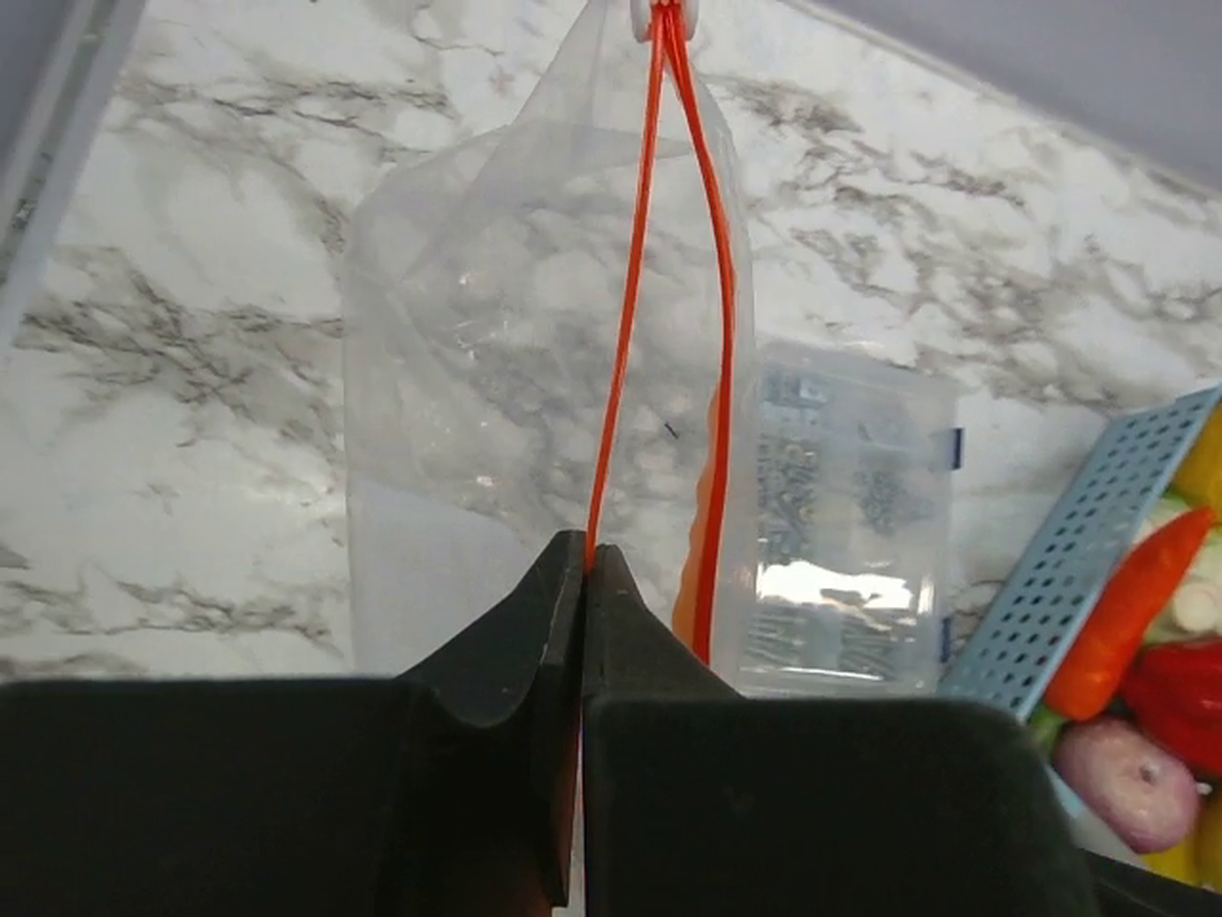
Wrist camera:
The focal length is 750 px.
The physical length of the carrot at (x=1083, y=686) comes to roughly one hundred thirty-three millimetres.
